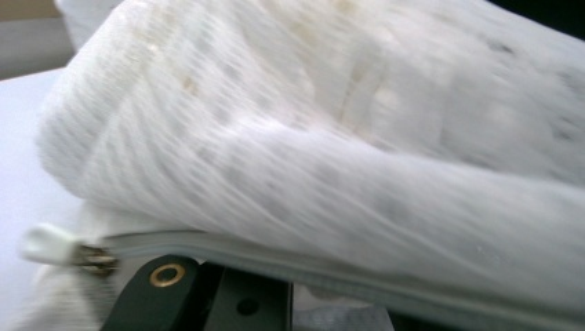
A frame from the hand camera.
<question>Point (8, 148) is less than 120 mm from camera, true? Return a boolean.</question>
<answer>False</answer>
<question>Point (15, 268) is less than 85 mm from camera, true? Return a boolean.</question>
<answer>False</answer>
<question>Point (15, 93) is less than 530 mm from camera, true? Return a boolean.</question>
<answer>True</answer>
